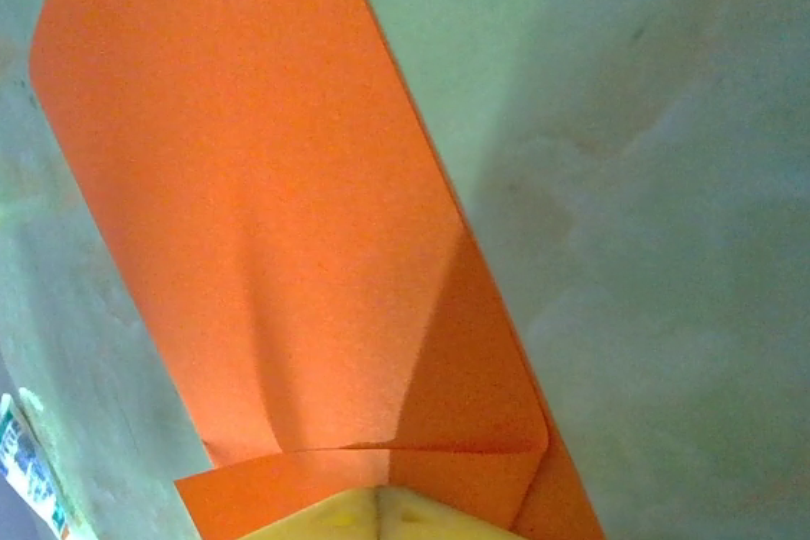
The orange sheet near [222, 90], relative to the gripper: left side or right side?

Left

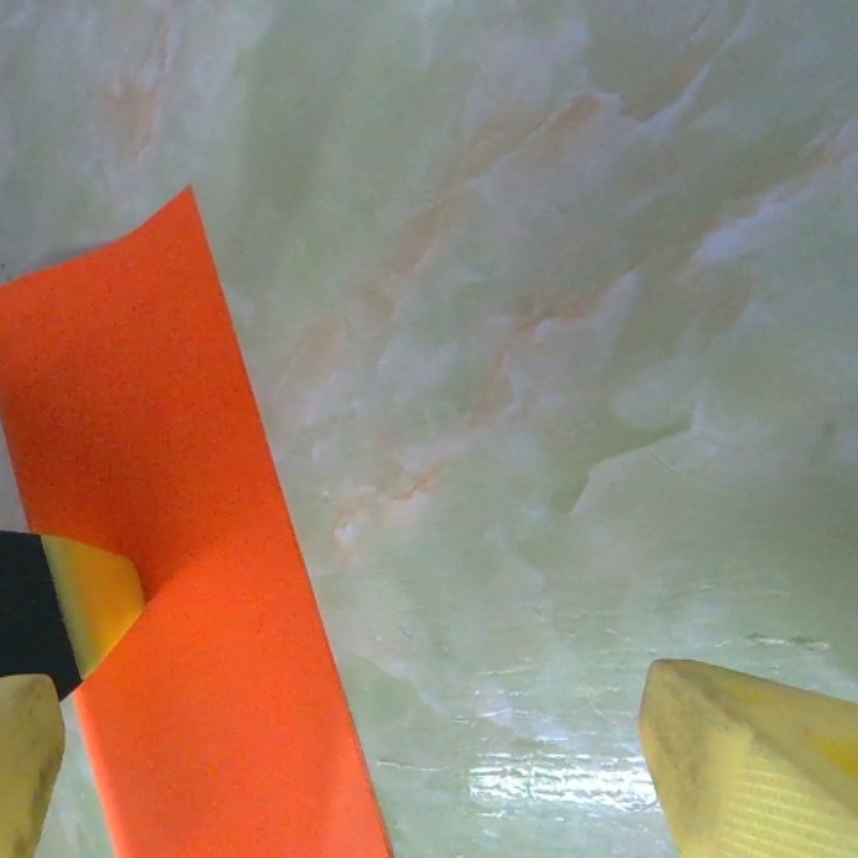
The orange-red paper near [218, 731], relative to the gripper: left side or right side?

Left

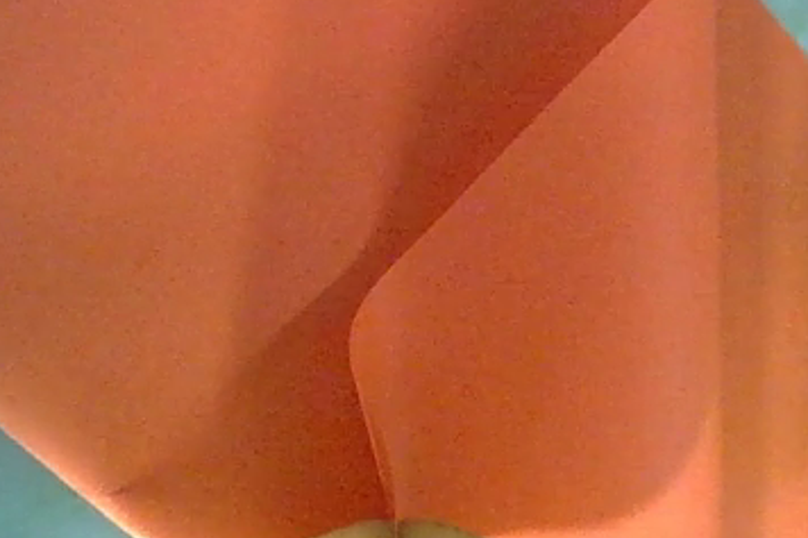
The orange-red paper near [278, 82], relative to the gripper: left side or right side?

Left

